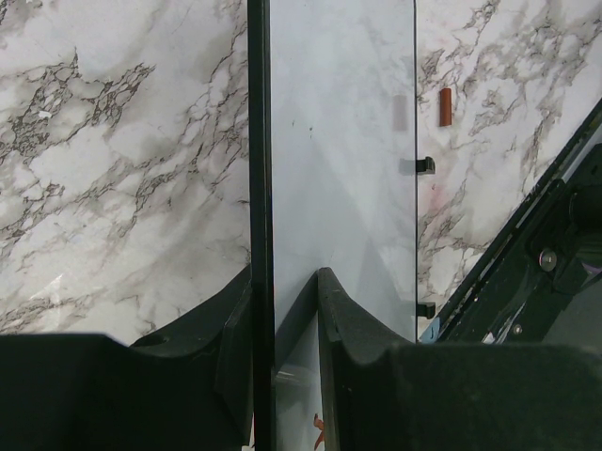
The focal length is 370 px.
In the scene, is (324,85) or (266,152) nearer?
(266,152)

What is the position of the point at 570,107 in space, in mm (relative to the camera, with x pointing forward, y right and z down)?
(482, 354, -162)

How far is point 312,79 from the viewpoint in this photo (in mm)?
139

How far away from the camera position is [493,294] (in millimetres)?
444

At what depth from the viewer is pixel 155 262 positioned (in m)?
0.310

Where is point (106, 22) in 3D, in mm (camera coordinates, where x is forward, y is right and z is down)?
(291, -157, -166)

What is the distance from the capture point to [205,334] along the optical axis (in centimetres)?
7.8

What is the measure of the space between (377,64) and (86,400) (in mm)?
231

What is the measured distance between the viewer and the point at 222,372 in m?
0.076

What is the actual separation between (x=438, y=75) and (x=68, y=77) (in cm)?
36.0

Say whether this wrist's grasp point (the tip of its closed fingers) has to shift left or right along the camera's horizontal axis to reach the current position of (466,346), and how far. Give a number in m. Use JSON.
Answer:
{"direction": "right", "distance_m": 0.021}

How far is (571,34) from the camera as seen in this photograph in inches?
18.89

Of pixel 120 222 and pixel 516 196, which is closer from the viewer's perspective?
pixel 120 222

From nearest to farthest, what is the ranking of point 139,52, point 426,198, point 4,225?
point 4,225, point 139,52, point 426,198

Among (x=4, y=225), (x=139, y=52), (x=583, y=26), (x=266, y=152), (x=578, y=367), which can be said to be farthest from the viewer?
(x=583, y=26)

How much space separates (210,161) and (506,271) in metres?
0.372

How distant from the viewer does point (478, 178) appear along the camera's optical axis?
43.1cm

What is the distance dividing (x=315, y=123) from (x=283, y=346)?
0.083m

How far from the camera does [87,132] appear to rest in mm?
289

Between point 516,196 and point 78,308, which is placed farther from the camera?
point 516,196

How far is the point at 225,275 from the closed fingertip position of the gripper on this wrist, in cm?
19.3

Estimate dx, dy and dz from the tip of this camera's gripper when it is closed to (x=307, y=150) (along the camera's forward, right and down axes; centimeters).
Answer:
(-1.4, 0.8, -4.8)

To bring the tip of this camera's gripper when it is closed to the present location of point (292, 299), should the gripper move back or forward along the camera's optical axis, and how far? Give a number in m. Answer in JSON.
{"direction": "back", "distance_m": 0.026}

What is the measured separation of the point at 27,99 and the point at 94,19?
0.081 meters

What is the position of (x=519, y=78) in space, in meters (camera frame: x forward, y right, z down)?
(0.450, 0.267, -0.187)

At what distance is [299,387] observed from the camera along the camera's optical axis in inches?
5.04

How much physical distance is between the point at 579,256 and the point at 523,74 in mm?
251
